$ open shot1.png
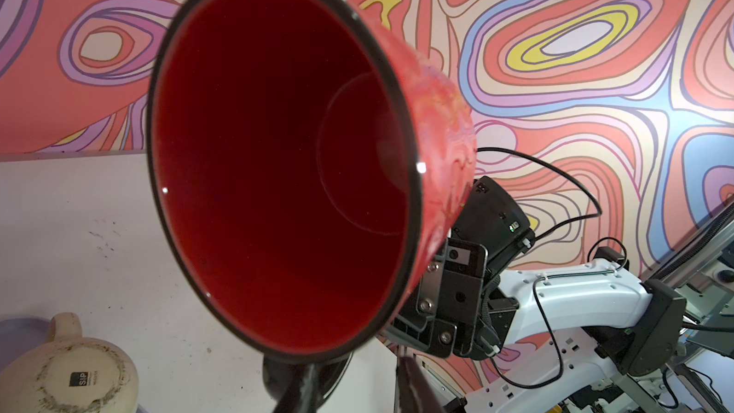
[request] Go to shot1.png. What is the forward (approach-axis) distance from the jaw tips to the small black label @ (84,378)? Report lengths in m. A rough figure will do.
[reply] roughly 0.10 meters
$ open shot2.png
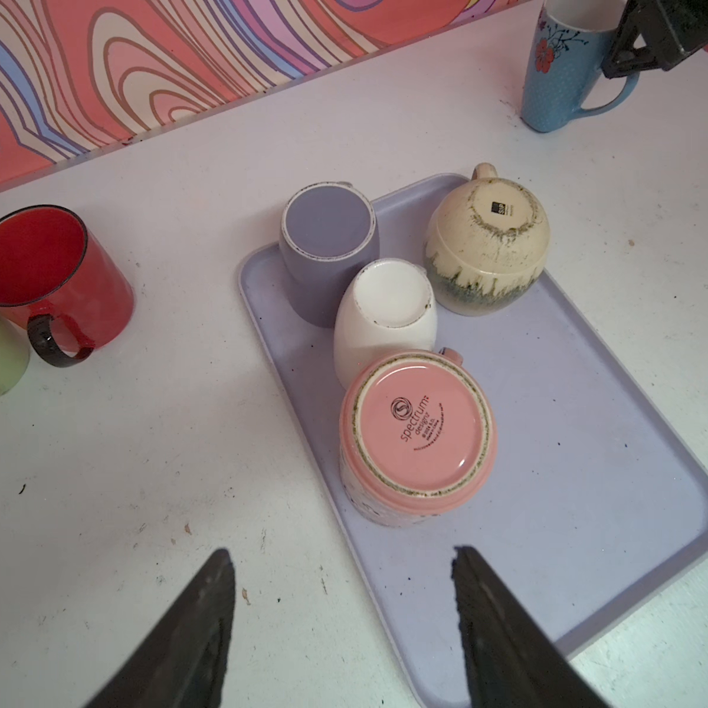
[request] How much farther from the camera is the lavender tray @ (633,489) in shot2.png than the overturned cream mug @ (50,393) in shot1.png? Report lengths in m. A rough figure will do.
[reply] 0.09 meters
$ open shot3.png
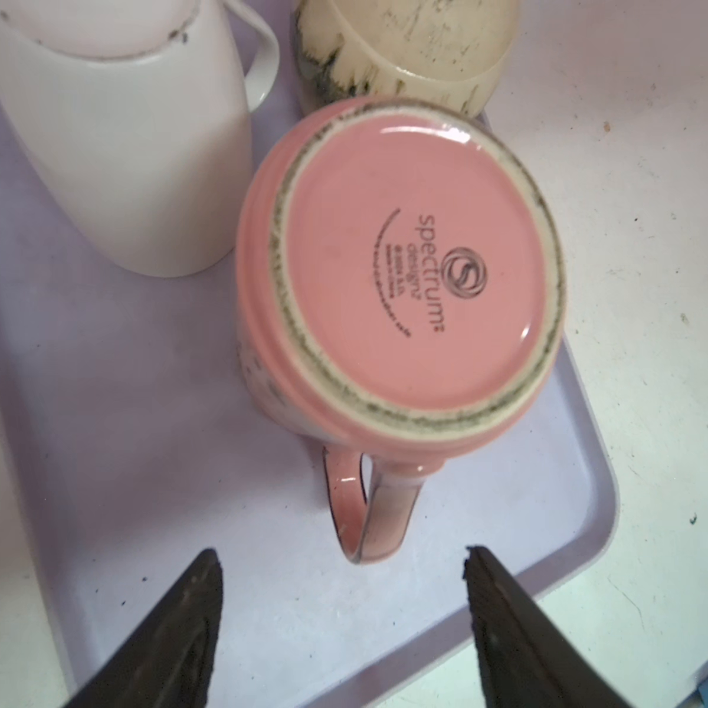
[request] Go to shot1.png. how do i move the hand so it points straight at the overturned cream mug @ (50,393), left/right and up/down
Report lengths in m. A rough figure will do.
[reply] 0.21 meters left and 0.12 meters down
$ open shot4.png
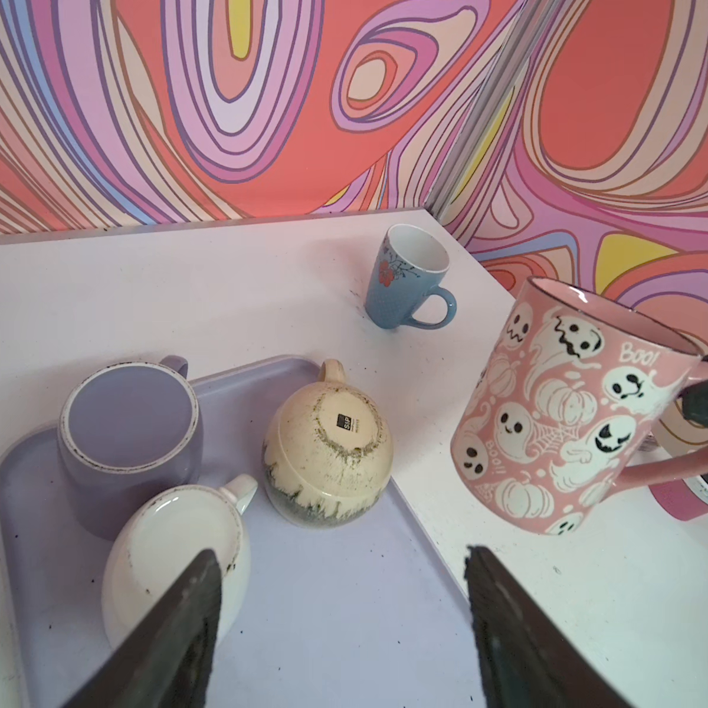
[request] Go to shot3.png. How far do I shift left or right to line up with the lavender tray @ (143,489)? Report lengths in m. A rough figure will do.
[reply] 0.09 meters left
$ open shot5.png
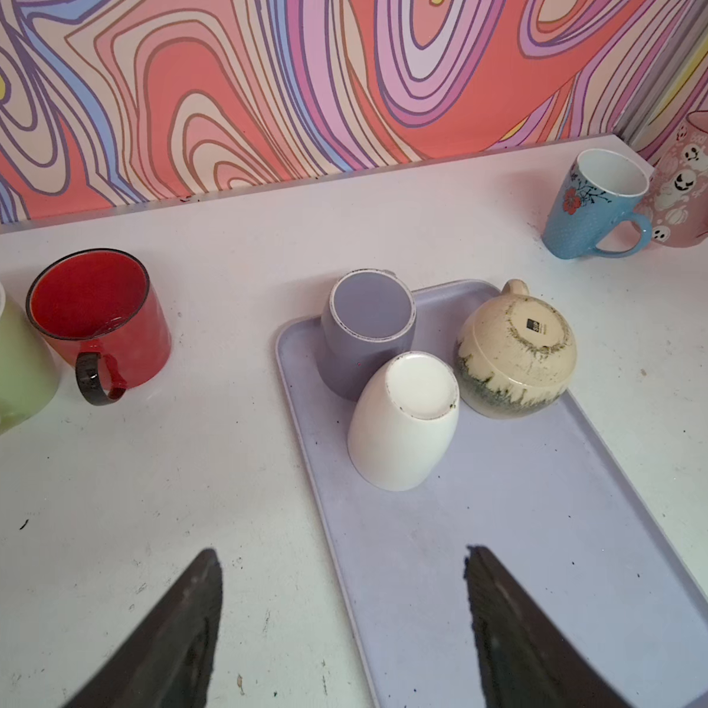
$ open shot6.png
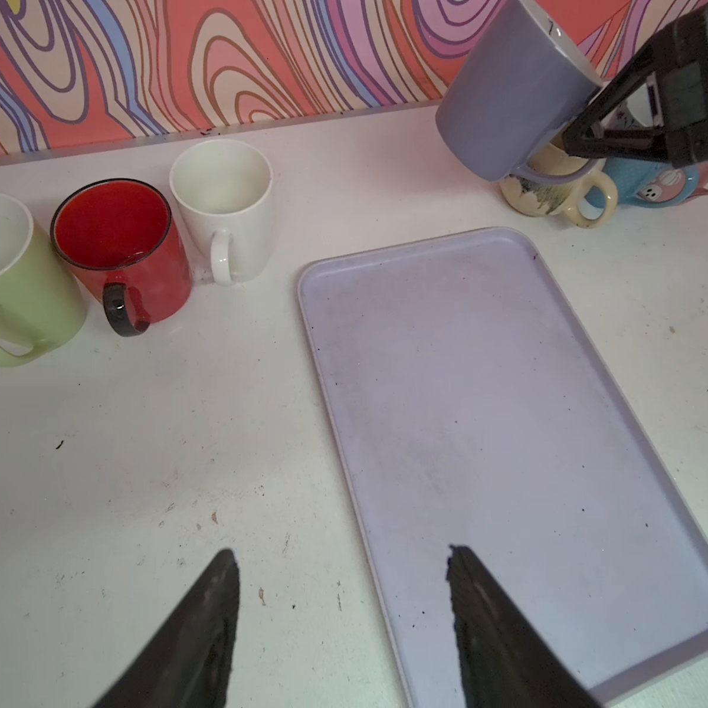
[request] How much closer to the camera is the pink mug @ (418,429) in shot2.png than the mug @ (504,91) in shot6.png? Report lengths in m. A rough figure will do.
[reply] 0.05 meters
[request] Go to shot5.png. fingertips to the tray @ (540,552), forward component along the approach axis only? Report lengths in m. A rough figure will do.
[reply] roughly 0.16 meters
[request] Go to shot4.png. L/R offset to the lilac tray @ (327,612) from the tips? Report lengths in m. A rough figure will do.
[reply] 0.01 meters left
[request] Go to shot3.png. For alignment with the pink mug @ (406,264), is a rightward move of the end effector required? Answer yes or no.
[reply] yes
